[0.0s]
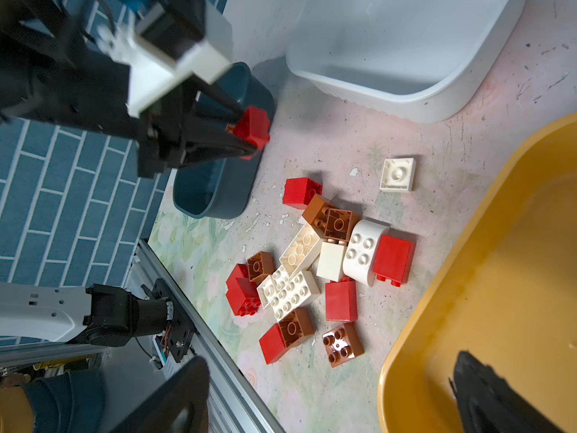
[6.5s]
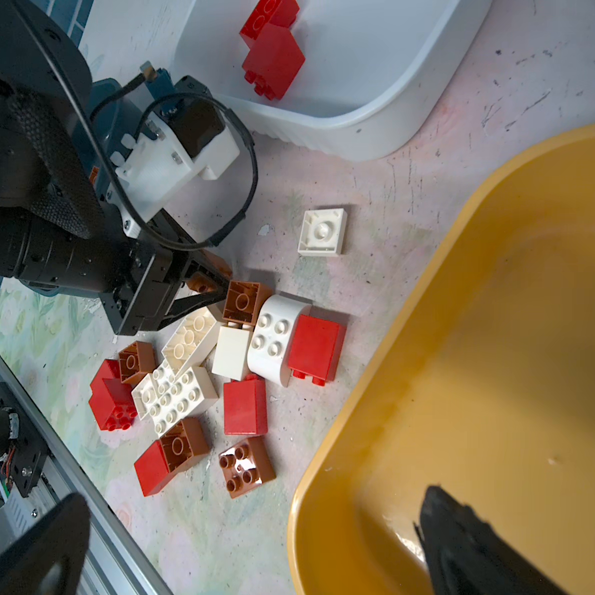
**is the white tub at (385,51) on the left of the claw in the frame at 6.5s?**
No.

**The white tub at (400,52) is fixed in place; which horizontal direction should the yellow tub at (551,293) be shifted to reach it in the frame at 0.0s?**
Left.

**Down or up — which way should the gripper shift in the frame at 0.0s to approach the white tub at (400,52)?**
Up.

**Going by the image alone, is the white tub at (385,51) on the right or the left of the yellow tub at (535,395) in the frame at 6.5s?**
Left.

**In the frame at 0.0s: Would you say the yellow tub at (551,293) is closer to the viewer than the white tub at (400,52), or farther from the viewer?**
Closer.

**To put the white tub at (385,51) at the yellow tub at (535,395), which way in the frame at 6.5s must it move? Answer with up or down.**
Down.

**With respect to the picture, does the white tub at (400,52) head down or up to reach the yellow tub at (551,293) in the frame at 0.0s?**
Down.

